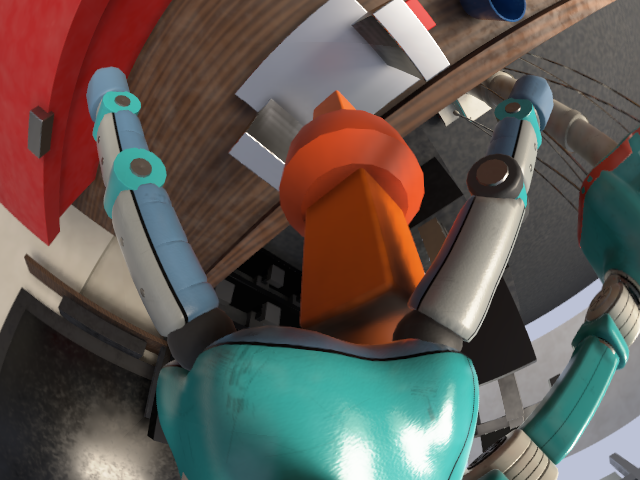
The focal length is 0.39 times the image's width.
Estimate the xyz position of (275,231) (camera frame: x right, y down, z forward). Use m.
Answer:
(-0.122, -0.023, 0.682)

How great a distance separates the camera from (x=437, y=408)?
30 mm

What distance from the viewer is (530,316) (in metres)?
3.402

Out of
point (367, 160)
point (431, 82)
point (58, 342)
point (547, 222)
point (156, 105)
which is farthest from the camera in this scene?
point (547, 222)

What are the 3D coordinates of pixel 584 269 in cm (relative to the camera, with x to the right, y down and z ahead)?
(433.1, 48.3, 247.1)

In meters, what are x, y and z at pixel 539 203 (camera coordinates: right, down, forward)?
(1.991, -0.331, 1.662)

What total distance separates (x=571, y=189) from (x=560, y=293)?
270.2 cm

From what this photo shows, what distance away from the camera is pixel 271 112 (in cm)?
37.5

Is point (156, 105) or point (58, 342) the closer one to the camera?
point (156, 105)

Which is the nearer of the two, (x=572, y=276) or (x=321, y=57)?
(x=321, y=57)

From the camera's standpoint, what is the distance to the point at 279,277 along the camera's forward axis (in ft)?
6.256

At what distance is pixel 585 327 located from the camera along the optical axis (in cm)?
21.7

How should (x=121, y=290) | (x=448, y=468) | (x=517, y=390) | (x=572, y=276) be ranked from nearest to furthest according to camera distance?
(x=448, y=468) < (x=517, y=390) < (x=121, y=290) < (x=572, y=276)

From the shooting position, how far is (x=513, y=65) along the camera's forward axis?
3.092 ft

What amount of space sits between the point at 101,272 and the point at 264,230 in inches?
64.13

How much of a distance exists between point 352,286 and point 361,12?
1.522ft

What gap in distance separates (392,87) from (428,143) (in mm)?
1036

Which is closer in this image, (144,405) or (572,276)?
(144,405)

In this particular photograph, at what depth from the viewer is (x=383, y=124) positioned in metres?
0.106

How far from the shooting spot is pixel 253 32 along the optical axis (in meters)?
0.356

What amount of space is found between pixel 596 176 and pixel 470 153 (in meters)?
1.353

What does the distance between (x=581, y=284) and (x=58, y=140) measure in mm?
5980

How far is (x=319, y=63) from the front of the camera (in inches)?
14.56
